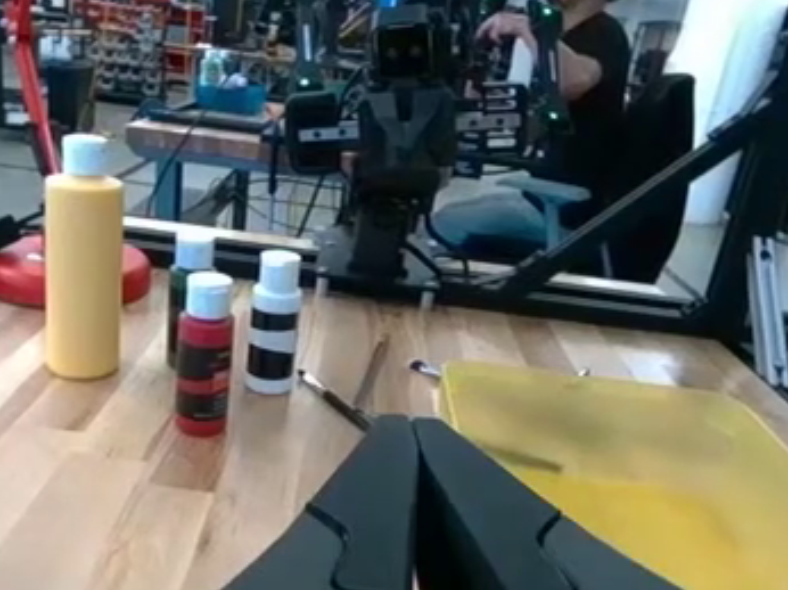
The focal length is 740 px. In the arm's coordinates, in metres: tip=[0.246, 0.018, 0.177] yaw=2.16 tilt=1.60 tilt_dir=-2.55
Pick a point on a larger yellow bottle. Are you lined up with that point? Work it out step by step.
Larger yellow bottle: at (85, 256)
Where the gripper would land if lowered straight down: below the picture
Offset right in the picture ≈ -0.176 m
Offset up in the picture ≈ 0.387 m
Picture right, in the arm's axes = (cos(yaw), sin(yaw)) = (cos(2.16), sin(2.16)) = (-0.556, 0.831)
Picture up, in the arm's axes = (-sin(yaw), cos(yaw)) = (-0.831, -0.556)
Move = offset right × picture right + offset up × picture up = -0.176 × (-0.556, 0.831) + 0.387 × (-0.831, -0.556) = (-0.224, -0.361) m
Goal = tip + move = (0.246, 0.018) + (-0.224, -0.361) = (0.022, -0.343) m
Length of the move = √((-0.224)² + (-0.361)²) = 0.425 m
Lined up (within 0.02 m)? 0.425 ≥ 0.02, so no
